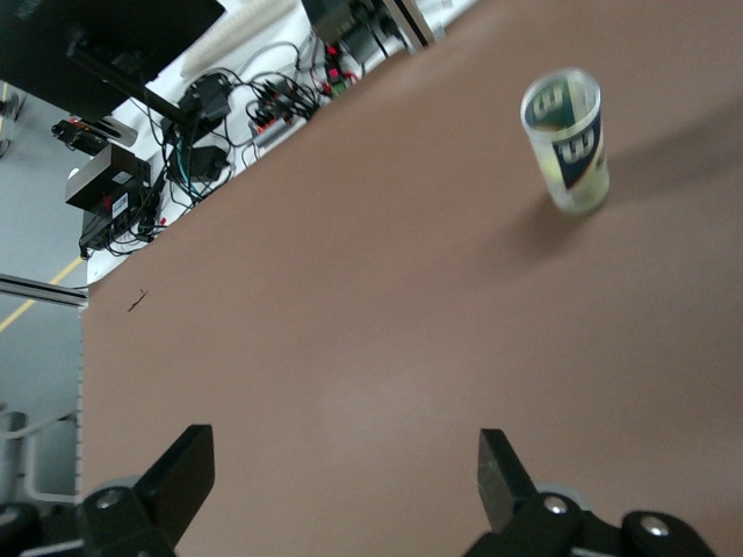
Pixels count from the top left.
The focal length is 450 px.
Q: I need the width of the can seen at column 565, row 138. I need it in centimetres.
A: 8
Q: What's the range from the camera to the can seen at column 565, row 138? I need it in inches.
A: 18
